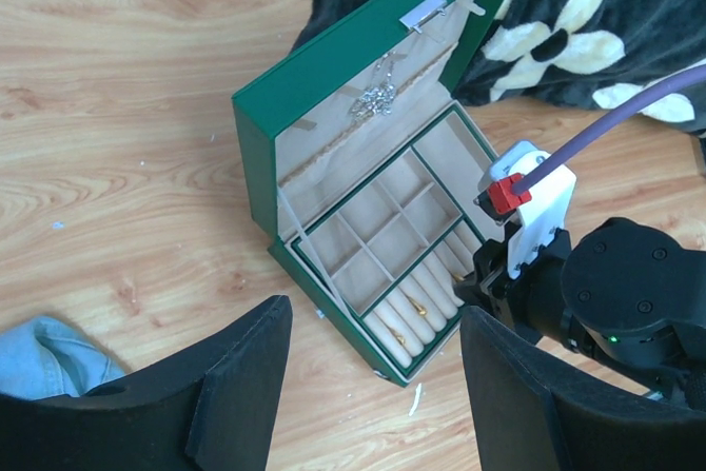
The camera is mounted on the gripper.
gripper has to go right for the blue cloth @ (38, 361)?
no
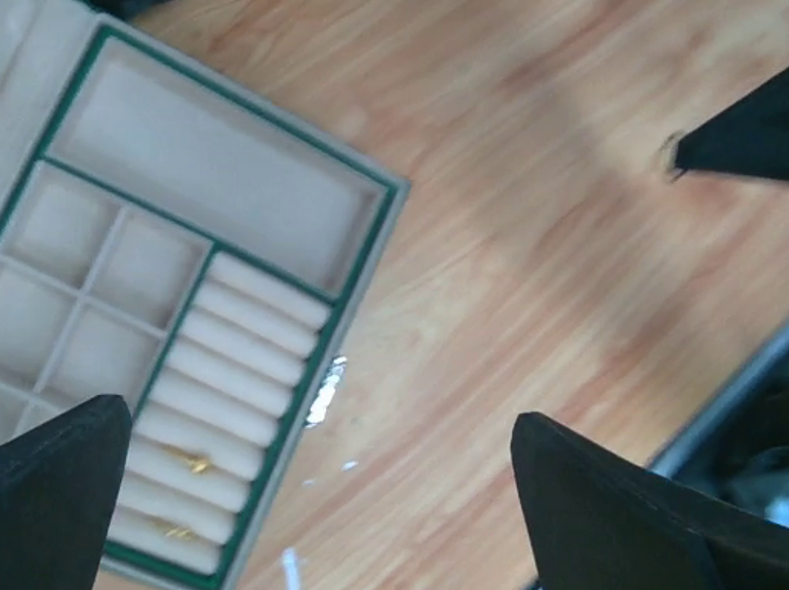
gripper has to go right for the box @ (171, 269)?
no
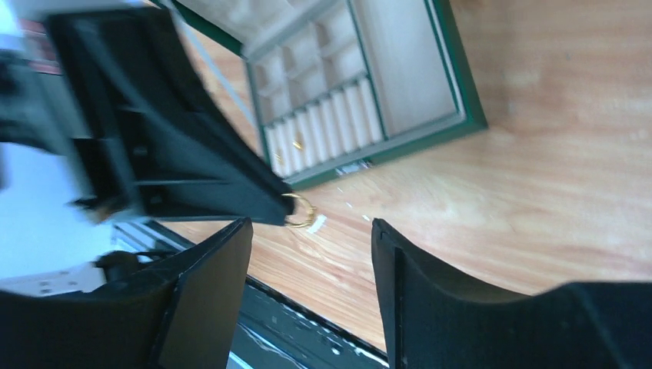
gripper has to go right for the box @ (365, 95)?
yes
